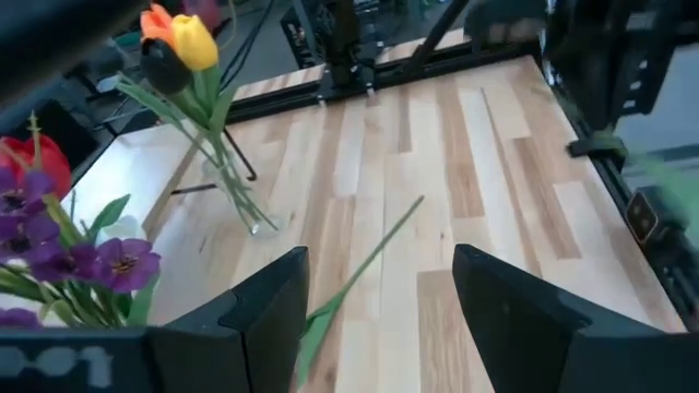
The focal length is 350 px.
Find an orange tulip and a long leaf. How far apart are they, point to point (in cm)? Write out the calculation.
Orange tulip: pixel (156, 20), depth ≈ 31.3 cm
Long leaf: pixel (319, 321), depth ≈ 41.7 cm
Gap across the image ≈ 33.4 cm
Depth gap = 41.7 − 31.3 = 10.4 cm
Distance = √(gap across the image² + depth gap²) = √(33.4² + 10.4²) = 35.0 cm
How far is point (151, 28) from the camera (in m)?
0.30
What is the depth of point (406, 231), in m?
0.47
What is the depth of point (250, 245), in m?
0.54
